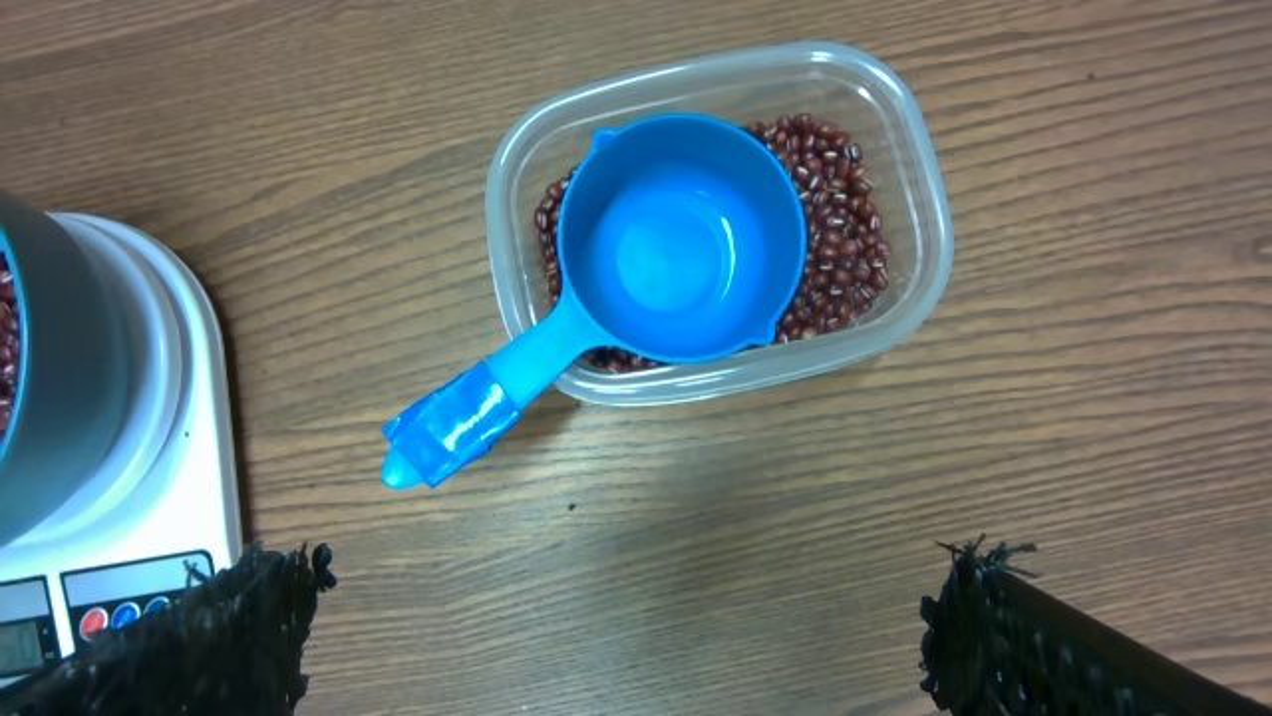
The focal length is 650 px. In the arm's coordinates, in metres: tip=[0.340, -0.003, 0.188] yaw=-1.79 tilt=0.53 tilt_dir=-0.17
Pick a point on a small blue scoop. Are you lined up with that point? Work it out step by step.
Small blue scoop: pixel (682, 245)
Spot straight below the gripper: (644, 478)
Offset right in the image ≈ 0.016 m
Offset up in the image ≈ 0.096 m
Image right, in the arm's axes = (cos(yaw), sin(yaw)) = (cos(-1.79), sin(-1.79)) = (-0.217, -0.976)
Image up, in the arm's axes = (-sin(yaw), cos(yaw)) = (0.976, -0.217)
Move = offset right * image right + offset up * image up = 0.016 * (-0.217, -0.976) + 0.096 * (0.976, -0.217) = (0.090, -0.036) m
New position = tip + move = (0.340, -0.003) + (0.090, -0.036) = (0.430, -0.039) m
Distance to move = sqrt(0.090^2 + (-0.036)^2) = 0.097 m
Lined up (within 0.02 m)? 0.097 >= 0.02, so no
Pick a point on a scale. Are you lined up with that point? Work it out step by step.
Scale: pixel (100, 565)
Spot straight below the gripper: (644, 478)
Offset right in the image ≈ -0.235 m
Offset up in the image ≈ -0.038 m
Image right, in the arm's axes = (cos(yaw), sin(yaw)) = (cos(-1.79), sin(-1.79)) = (-0.217, -0.976)
Image up, in the arm's axes = (-sin(yaw), cos(yaw)) = (0.976, -0.217)
Move = offset right * image right + offset up * image up = -0.235 * (-0.217, -0.976) + (-0.038) * (0.976, -0.217) = (0.014, 0.238) m
New position = tip + move = (0.340, -0.003) + (0.014, 0.238) = (0.354, 0.235) m
Distance to move = sqrt(0.014^2 + 0.238^2) = 0.238 m
Lined up (within 0.02 m)? 0.238 >= 0.02, so no
